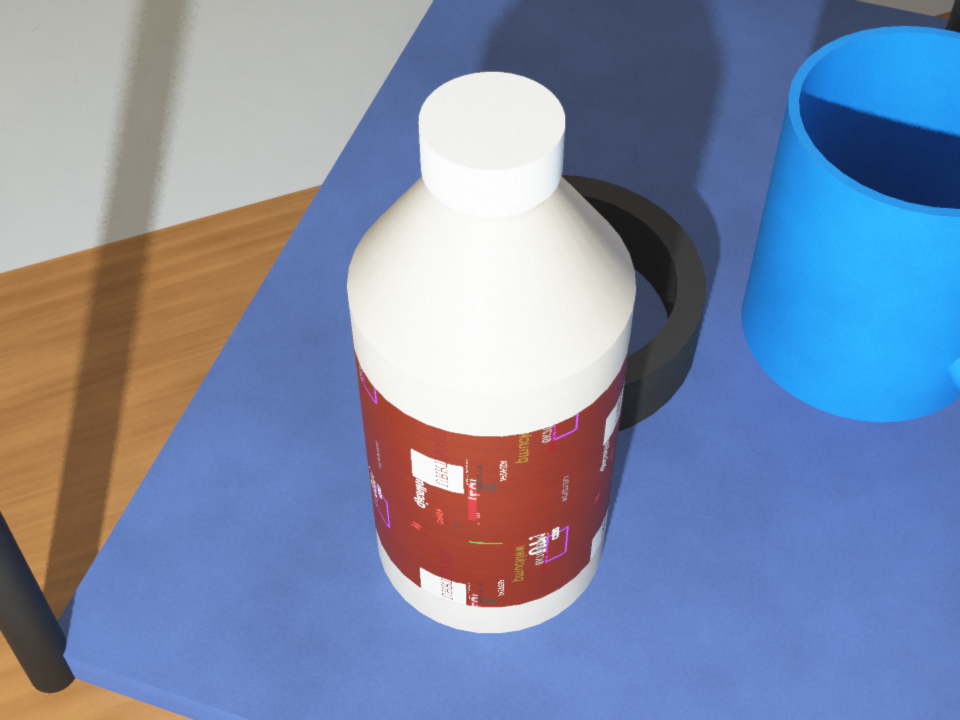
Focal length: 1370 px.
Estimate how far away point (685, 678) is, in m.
0.377
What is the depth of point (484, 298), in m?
0.292
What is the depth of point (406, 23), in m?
0.578
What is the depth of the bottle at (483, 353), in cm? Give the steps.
Real span ≈ 6.4 cm
Edge pixels: (356, 367), (629, 337)
Apparent span = √((629 - 356)² + (367 - 337)²) = 275 px
Depth = focal length × real span / apparent span = 1370 × 6.4 / 275 = 31.9 cm
